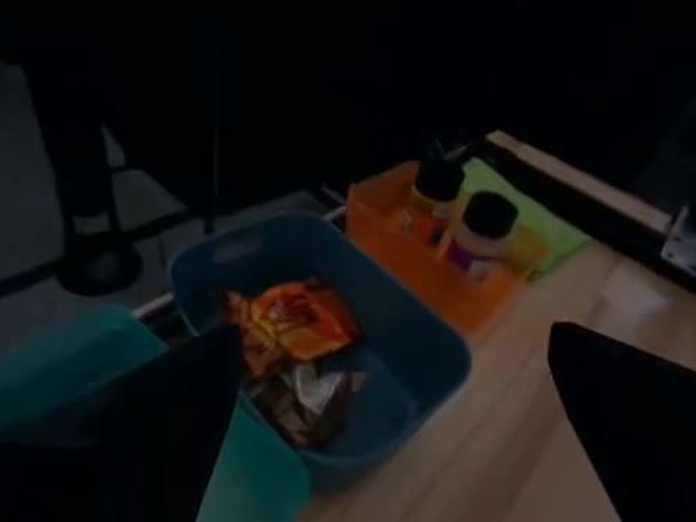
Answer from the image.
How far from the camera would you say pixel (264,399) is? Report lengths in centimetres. About 34 cm from the camera.
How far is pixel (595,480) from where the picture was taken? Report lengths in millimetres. It's roughly 358 mm from the lens.
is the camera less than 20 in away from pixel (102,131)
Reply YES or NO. NO
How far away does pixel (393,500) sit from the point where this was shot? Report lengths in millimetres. Approximately 319 mm.
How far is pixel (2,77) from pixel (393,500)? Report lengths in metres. Just about 2.97 m.
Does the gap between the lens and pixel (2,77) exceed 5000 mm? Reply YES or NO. NO
